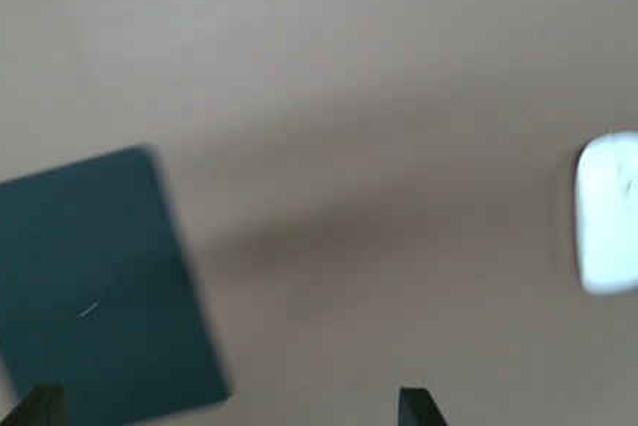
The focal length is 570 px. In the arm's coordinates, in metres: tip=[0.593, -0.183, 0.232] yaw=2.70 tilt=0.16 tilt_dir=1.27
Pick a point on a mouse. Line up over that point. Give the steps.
Mouse: at (622, 214)
Going straight down, the gripper lands at: (245, 190)
Gap right in the picture ≈ 0.269 m
Gap up in the picture ≈ -0.022 m
Picture right, in the arm's axes = (cos(yaw), sin(yaw)) = (cos(2.70), sin(2.70)) = (-0.904, 0.427)
Picture up, in the arm's axes = (-sin(yaw), cos(yaw)) = (-0.427, -0.904)
Move = gap right * picture right + gap up * picture up = 0.269 * (-0.904, 0.427) + (-0.022) * (-0.427, -0.904) = (-0.234, 0.135) m
New position = tip + move = (0.593, -0.183) + (-0.234, 0.135) = (0.359, -0.048) m
Length of the move = sqrt((-0.234)^2 + 0.135^2) = 0.270 m
Already lined up (within 0.02 m)? 0.270 >= 0.02, so no
